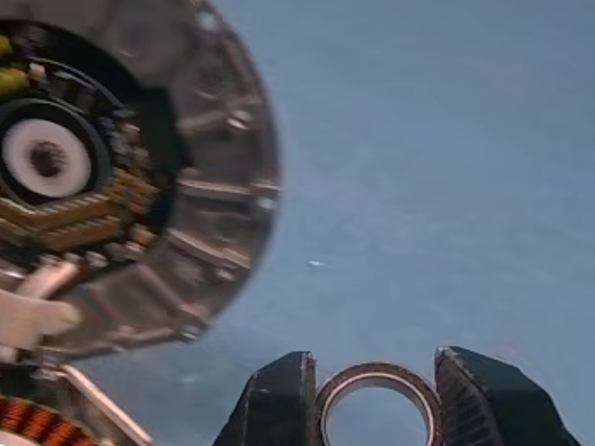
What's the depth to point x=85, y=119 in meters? 0.133
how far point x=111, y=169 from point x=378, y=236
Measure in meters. 0.125
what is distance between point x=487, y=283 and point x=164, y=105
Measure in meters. 0.141
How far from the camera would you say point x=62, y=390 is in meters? 0.150
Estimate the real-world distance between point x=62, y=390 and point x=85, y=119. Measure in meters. 0.061
